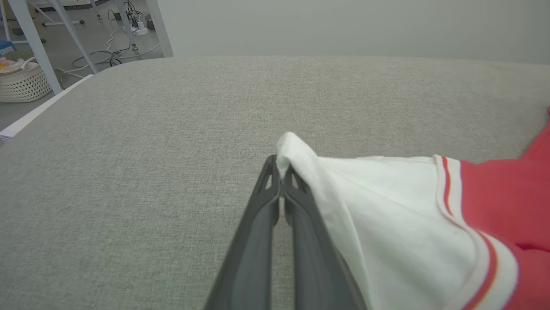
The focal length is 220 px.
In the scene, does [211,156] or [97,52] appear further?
[97,52]

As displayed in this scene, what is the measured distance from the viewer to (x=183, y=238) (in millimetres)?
147

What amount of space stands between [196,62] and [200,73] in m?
0.061

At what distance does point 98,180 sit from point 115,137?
5.3 cm

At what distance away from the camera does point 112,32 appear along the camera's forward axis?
158.3cm

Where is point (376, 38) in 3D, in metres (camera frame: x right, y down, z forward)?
(0.265, -0.305, 0.546)

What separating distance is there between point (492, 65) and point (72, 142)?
607 mm

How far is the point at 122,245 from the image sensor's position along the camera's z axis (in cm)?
14.4

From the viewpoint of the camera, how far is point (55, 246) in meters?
0.143

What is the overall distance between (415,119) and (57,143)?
1.236 feet

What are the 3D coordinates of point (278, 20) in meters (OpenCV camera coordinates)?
(0.009, -0.340, 0.527)

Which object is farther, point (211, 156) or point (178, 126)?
point (178, 126)

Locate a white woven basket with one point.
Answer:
[16,81]

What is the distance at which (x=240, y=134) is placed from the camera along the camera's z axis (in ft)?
0.685

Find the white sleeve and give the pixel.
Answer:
(387,207)

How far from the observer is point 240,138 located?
0.205 meters

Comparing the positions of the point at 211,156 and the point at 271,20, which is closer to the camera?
the point at 211,156

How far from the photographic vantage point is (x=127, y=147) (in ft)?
0.666

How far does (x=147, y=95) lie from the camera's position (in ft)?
0.872
